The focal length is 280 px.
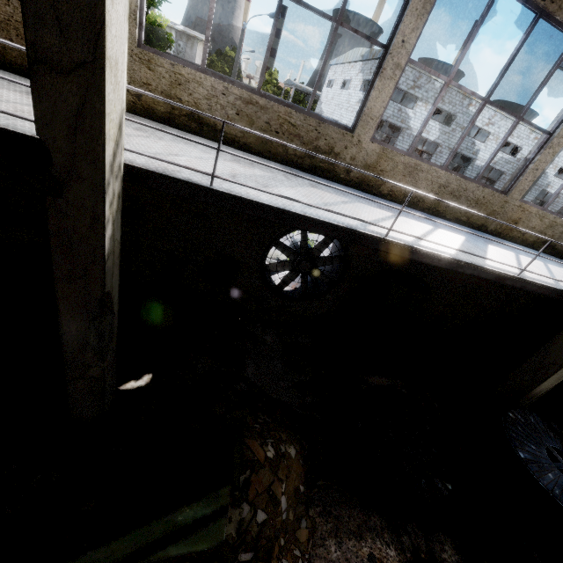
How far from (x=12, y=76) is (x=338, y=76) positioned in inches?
1548

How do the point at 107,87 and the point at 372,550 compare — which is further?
the point at 372,550

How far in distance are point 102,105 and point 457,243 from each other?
5.36 metres

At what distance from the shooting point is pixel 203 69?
4484 millimetres

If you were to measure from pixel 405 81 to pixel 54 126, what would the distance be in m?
30.1

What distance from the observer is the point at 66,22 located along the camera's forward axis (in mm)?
1803

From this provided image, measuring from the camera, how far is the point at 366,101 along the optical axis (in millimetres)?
5039

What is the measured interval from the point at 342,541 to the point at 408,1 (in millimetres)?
8359

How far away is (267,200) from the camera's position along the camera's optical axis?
11.1 feet

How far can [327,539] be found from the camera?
4.28m

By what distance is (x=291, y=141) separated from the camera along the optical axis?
5.20 m

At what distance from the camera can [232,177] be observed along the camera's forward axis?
3658 millimetres

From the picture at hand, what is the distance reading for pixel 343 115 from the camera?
3052cm

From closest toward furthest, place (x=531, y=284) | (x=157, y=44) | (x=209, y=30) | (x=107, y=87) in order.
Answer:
(x=107, y=87) < (x=209, y=30) < (x=531, y=284) < (x=157, y=44)

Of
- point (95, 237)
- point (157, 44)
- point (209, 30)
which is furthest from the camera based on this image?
point (157, 44)

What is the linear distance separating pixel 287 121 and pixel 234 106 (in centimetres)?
94

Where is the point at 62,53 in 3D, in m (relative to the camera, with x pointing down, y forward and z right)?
(-1.53, 1.88, -1.46)

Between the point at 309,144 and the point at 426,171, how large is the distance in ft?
8.47

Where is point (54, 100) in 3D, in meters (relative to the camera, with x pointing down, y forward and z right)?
(-1.30, 2.02, -1.63)

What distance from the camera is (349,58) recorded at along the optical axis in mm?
31328

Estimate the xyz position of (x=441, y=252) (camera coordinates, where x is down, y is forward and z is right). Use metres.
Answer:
(-0.43, 4.12, 2.34)

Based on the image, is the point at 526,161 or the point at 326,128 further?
the point at 526,161

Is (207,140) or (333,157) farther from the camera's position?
(333,157)
